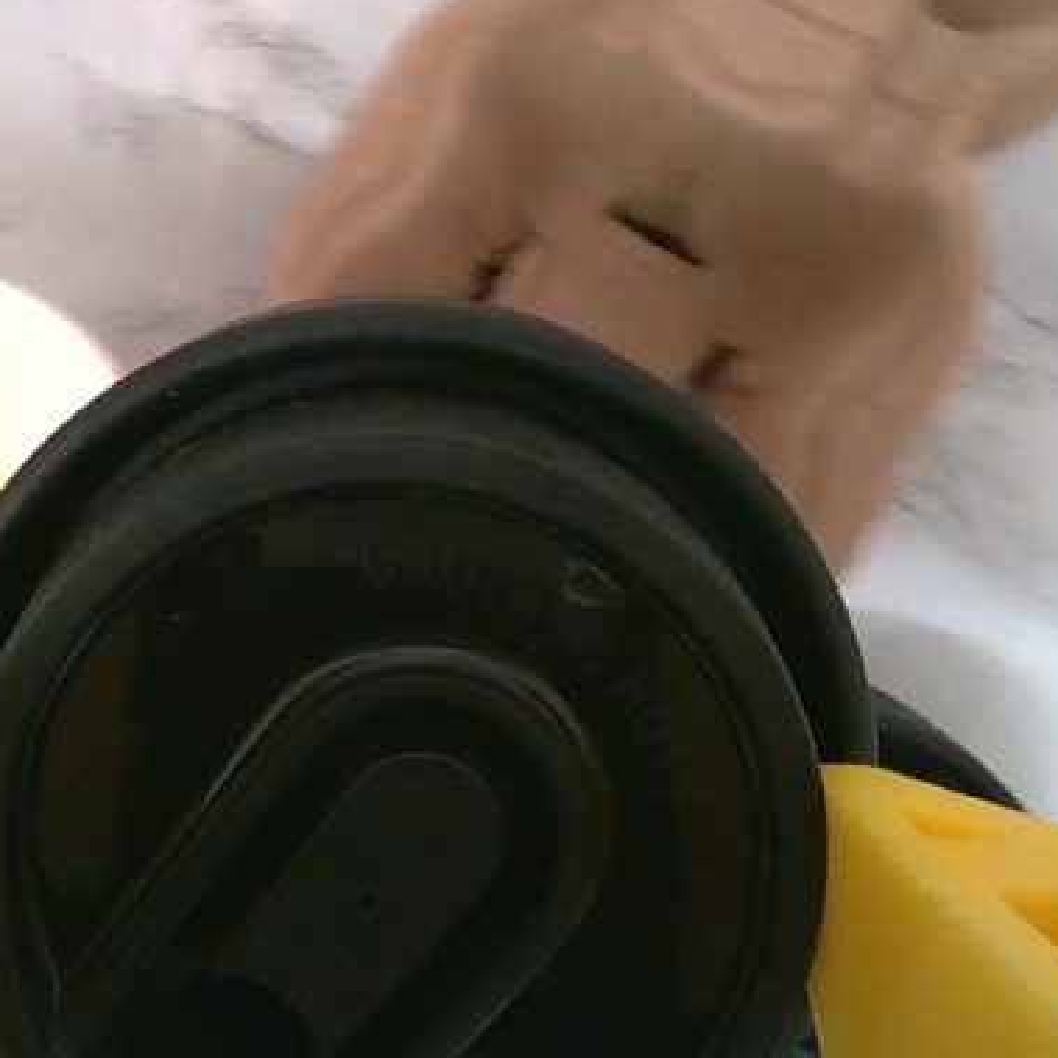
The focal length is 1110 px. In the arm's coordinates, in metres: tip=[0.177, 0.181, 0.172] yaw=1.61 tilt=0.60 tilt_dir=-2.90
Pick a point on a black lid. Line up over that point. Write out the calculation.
Black lid: at (395, 559)
Spot straight below the gripper: (384, 814)
Offset right in the image ≈ 0.002 m
Offset up in the image ≈ 0.021 m
Image right, in the arm's axes = (cos(yaw), sin(yaw)) = (cos(1.61), sin(1.61)) = (-0.039, 0.999)
Image up, in the arm's axes = (-sin(yaw), cos(yaw)) = (-0.999, -0.039)
Move = offset right × image right + offset up × image up = 0.002 × (-0.039, 0.999) + 0.021 × (-0.999, -0.039) = (-0.021, 0.001) m
Target = tip + move = (0.177, 0.181) + (-0.021, 0.001) = (0.156, 0.182) m
Distance to move = √((-0.021)² + 0.001²) = 0.021 m
Lined up already (within 0.02 m)? 0.021 ≥ 0.02, so no
